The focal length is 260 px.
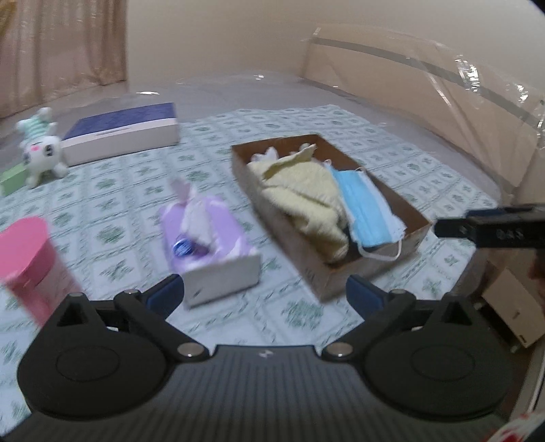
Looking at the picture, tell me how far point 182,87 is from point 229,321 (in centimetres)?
126.9

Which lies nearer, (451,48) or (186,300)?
(186,300)

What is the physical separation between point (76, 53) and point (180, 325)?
7.367 feet

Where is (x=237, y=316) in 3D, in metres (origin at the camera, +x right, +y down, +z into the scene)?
(-0.033, 0.121, 0.285)

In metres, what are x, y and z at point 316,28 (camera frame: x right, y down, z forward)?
(0.377, -1.374, 1.470)

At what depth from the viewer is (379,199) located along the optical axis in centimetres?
39.6

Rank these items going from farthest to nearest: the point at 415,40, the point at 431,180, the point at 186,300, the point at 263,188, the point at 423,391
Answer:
the point at 415,40
the point at 431,180
the point at 263,188
the point at 186,300
the point at 423,391

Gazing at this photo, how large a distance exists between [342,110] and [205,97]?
0.619 metres

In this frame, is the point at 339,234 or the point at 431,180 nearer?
the point at 339,234

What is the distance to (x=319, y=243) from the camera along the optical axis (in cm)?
32.0

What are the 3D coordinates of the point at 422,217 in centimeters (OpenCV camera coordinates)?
(25.6, 0.4, 35.8)

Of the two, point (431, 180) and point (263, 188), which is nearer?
point (263, 188)

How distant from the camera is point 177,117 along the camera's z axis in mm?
803

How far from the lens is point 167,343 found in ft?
0.198

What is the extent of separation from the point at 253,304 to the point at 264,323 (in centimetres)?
3.0

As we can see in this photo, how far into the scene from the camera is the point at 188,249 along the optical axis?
273 mm

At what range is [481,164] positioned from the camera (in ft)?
2.753

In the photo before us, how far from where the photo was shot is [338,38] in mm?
1353

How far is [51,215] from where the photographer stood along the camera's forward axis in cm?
38.7

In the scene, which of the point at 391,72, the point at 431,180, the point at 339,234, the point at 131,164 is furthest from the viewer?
the point at 391,72

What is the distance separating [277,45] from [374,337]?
1.837 metres

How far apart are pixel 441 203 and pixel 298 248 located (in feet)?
1.548

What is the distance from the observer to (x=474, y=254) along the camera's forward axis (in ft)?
1.344
